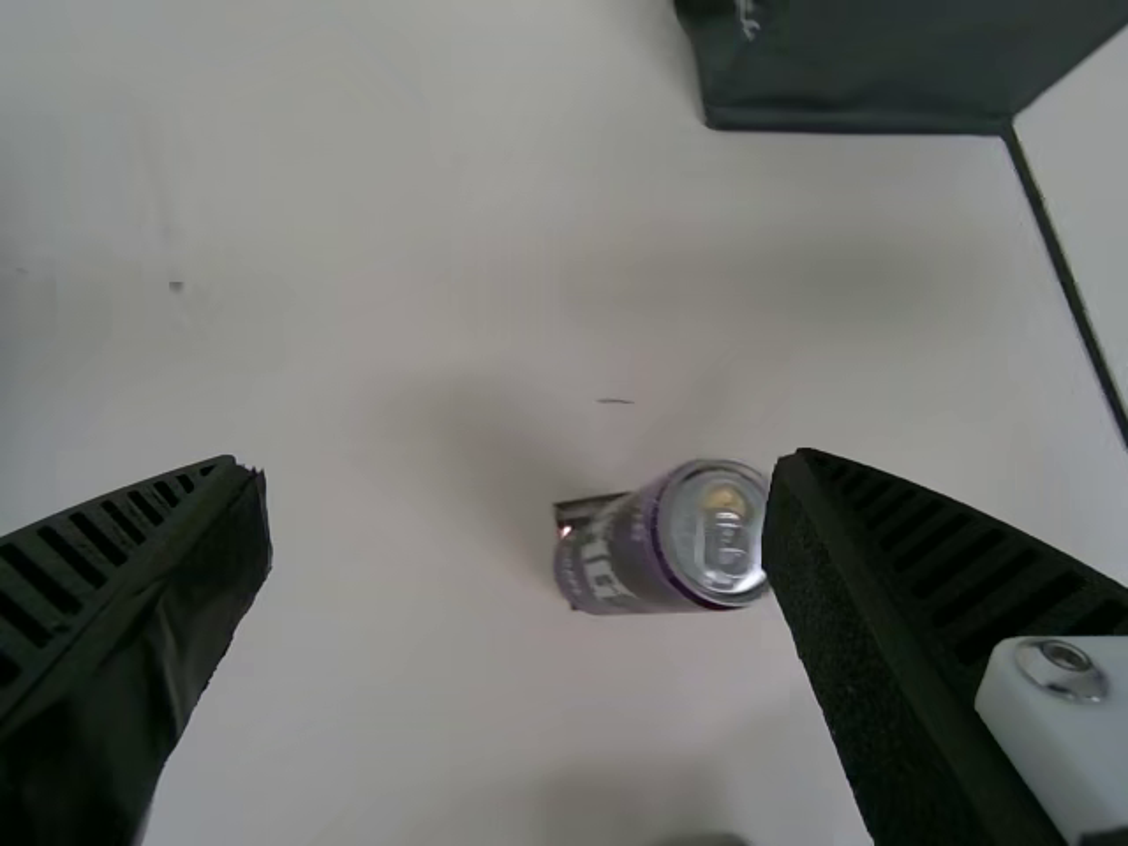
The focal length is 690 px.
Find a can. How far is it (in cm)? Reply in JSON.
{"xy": [667, 547], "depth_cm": 24.7}
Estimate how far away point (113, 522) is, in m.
0.093
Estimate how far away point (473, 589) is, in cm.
37.0
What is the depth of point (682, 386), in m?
0.439
